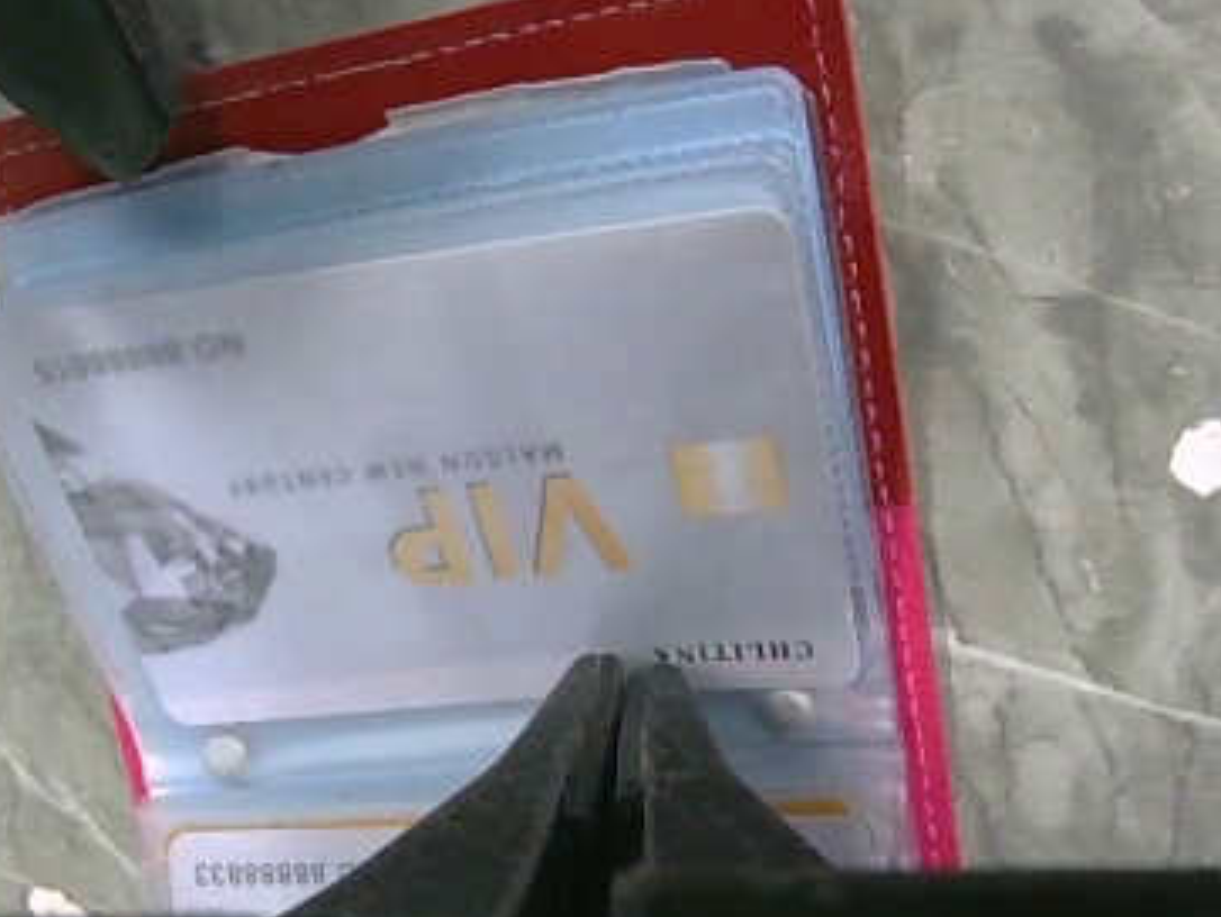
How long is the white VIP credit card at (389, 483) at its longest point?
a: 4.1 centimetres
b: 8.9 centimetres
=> b
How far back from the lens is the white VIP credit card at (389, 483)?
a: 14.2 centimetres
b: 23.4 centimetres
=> a
